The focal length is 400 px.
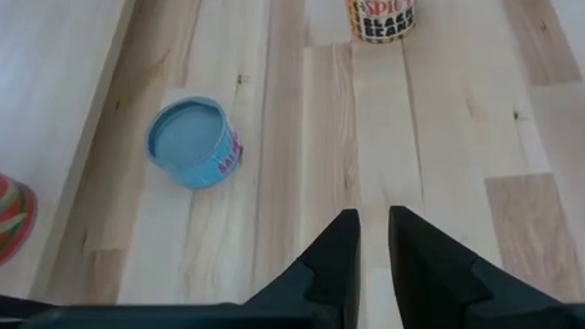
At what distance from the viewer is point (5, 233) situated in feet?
0.892

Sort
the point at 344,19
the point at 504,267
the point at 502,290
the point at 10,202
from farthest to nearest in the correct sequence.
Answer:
the point at 344,19, the point at 10,202, the point at 504,267, the point at 502,290

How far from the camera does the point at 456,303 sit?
0.193 feet

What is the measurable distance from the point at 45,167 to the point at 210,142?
0.392 ft

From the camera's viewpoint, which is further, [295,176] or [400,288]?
[295,176]

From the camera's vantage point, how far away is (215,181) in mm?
324

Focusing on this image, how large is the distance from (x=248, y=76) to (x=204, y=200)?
122mm

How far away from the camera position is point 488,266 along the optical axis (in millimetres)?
69

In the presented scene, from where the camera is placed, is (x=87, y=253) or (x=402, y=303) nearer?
(x=402, y=303)

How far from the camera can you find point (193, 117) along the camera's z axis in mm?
326

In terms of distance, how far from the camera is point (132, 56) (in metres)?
0.421

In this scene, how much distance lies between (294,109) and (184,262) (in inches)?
5.79

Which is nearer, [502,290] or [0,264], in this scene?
[502,290]

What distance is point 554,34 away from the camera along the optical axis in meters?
0.316

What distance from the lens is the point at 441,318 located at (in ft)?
0.216

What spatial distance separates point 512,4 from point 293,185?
0.256m

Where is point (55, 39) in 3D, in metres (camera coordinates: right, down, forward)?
(-0.213, -0.114, 0.384)

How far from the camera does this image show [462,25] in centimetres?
34.2

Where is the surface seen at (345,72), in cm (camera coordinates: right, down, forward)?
(4.7, -8.0, 34.8)

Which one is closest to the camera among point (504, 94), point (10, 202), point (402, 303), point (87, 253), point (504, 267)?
point (402, 303)

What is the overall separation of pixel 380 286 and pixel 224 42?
0.272 metres

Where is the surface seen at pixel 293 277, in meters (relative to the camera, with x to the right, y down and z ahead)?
(0.000, 0.019, 0.068)

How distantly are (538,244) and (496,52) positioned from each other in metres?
0.165
